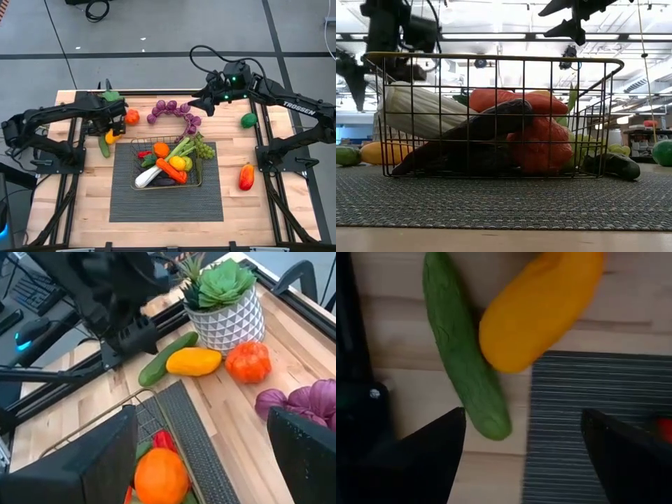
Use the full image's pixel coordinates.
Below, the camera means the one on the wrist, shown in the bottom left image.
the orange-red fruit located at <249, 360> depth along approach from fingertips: 33.8 cm
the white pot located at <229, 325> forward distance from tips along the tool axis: 37.4 cm
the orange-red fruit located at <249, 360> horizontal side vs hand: right
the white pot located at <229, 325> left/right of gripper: right
